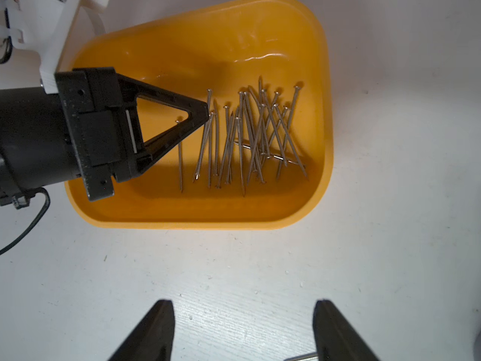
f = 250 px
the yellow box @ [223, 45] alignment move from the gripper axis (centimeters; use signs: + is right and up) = -2.0, 8.0
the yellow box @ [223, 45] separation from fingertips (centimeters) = 21.5
